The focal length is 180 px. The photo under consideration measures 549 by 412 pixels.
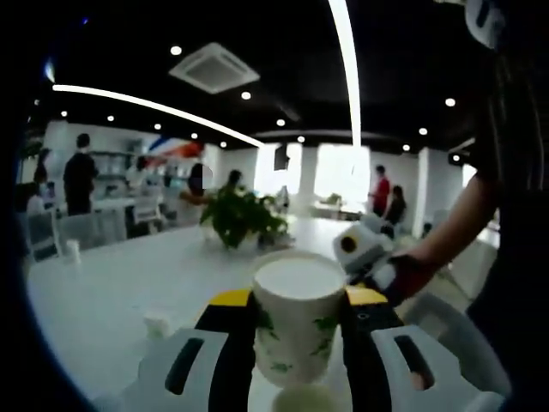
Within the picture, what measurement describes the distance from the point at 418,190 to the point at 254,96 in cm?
481.9

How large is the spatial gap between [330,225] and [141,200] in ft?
8.900

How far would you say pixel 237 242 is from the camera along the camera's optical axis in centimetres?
75.0

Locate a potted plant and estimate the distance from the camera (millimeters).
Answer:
[242, 219], 728 millimeters

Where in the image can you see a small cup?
(73, 250)

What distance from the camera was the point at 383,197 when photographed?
3.272 m

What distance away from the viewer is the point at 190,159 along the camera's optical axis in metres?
4.708

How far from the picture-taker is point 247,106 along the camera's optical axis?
340.7cm

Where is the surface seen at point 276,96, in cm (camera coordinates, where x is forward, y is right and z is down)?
(302.5, -33.1, -222.0)

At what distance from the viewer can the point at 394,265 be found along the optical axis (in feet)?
0.667

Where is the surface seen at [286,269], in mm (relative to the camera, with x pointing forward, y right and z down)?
(104, -4, 34)

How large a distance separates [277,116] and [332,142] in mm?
1900

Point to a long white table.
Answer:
(129, 283)

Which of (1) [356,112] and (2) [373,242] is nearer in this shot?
(2) [373,242]

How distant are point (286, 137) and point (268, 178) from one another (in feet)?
4.598

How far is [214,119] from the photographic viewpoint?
3799 mm

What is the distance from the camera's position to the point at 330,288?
0.086m

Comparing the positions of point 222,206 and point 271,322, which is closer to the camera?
point 271,322

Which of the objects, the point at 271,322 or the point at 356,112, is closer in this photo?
the point at 271,322

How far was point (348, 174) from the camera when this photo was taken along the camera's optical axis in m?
4.957

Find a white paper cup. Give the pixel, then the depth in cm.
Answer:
(296, 322), 8.1 cm
